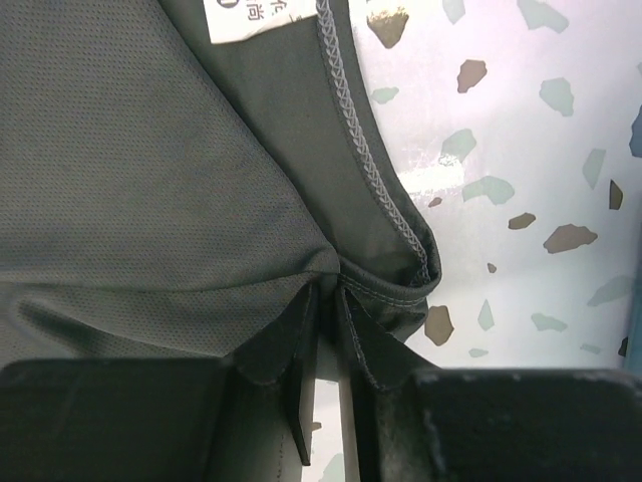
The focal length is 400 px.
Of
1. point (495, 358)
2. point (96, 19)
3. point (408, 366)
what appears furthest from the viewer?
point (495, 358)

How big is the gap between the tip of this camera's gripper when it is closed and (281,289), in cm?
1.7

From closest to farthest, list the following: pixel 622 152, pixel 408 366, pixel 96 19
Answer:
pixel 408 366 → pixel 96 19 → pixel 622 152

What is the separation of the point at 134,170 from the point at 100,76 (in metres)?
0.03

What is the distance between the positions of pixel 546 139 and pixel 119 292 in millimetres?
164

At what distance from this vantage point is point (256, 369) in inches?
2.88

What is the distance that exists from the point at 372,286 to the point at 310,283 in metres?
0.02

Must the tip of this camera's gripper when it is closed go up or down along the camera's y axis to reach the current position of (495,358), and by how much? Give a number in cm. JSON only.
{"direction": "down", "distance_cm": 3.2}

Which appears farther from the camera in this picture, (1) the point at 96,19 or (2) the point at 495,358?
(2) the point at 495,358

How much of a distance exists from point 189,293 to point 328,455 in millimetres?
110

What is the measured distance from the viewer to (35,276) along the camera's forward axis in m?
0.14

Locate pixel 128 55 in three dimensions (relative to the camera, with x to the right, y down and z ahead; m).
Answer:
(-0.060, -0.057, 0.116)

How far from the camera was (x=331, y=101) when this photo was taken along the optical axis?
127mm

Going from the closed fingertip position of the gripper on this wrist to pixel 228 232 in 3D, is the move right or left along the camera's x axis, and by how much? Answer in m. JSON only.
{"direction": "left", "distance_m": 0.034}

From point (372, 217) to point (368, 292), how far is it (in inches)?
1.16

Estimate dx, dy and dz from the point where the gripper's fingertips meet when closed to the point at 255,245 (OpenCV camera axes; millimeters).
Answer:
(-25, -19, -7)

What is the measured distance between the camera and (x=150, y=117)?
0.12 metres

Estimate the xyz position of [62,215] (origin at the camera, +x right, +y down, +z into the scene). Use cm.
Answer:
(-9.2, -1.1, 13.4)

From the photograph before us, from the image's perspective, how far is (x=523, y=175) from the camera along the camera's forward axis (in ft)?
0.47

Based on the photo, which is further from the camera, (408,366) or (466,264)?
(466,264)

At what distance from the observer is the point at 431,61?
0.12 metres

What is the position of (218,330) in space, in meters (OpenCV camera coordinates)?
(-0.044, 0.033, 0.157)

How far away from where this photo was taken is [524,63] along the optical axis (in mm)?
126

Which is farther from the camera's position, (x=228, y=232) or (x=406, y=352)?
(x=228, y=232)

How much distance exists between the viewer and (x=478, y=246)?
153 millimetres

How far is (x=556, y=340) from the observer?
0.17 meters

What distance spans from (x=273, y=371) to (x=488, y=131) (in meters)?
0.11
